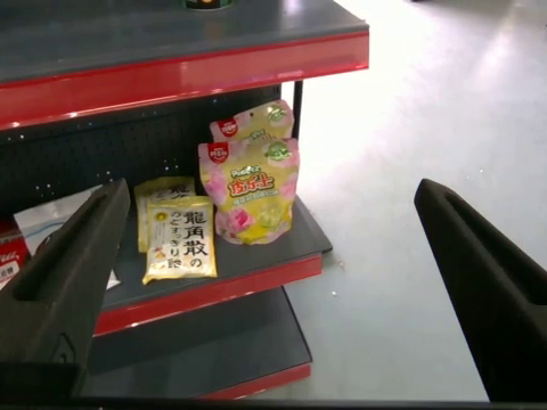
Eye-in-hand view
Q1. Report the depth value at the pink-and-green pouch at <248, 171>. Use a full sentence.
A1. The camera is separated from the pink-and-green pouch at <248, 171> by 65.1cm.

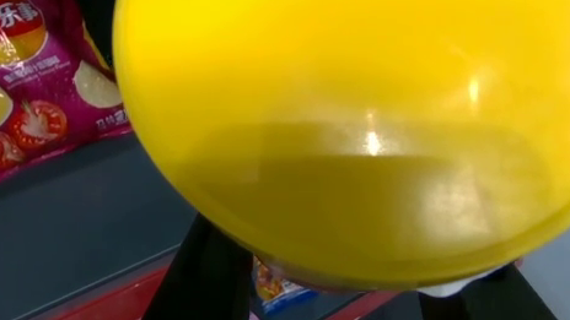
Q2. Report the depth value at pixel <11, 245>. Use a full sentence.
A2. The camera is separated from pixel <11, 245> by 34.4cm.

